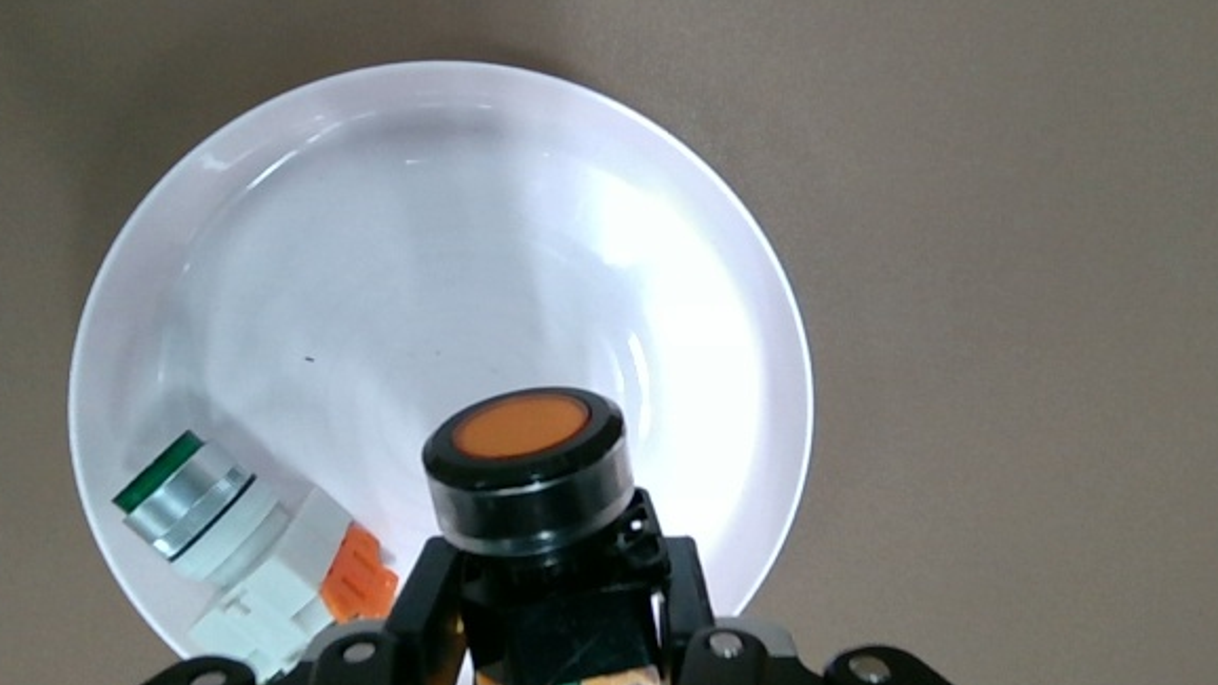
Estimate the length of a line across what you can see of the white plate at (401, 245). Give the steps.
True span: about 17.7 cm
Edge pixels: (72, 376), (799, 321)
Span in pixels = sqrt((799 - 72)^2 + (376 - 321)^2) = 729 px
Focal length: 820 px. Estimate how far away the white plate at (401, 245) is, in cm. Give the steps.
Depth = focal length * true span / span in pixels = 820 * 17.7 / 729 = 19.9 cm
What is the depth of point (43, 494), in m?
0.214
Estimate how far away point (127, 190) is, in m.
0.202
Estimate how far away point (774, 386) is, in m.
0.220
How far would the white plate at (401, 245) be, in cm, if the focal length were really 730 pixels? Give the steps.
Depth = focal length * true span / span in pixels = 730 * 17.7 / 729 = 17.7 cm
